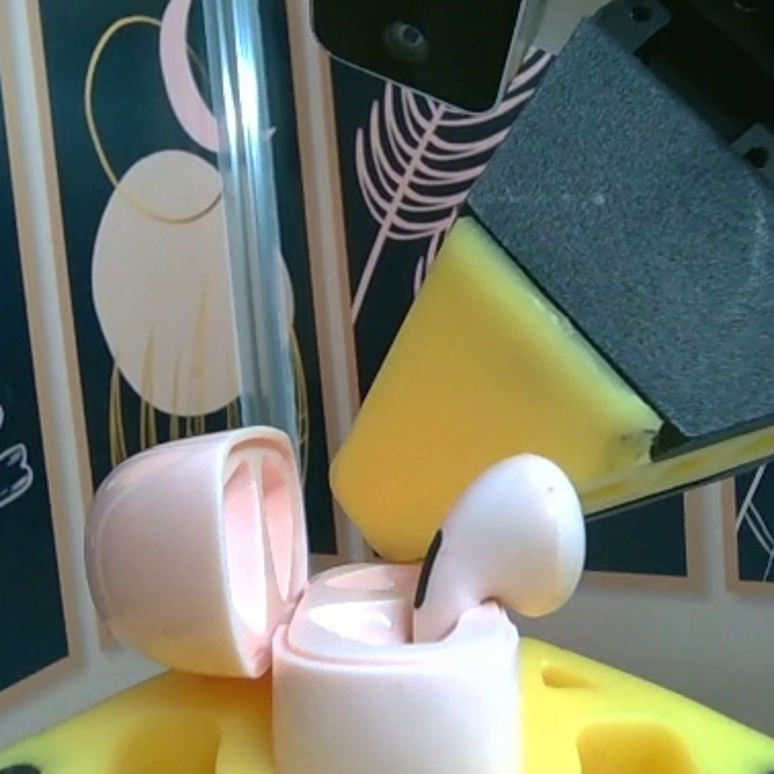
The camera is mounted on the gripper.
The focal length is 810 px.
How far from the camera would you say the pale pink earbud located at (510,543) is? A rough figure will do.
Around 7 centimetres.

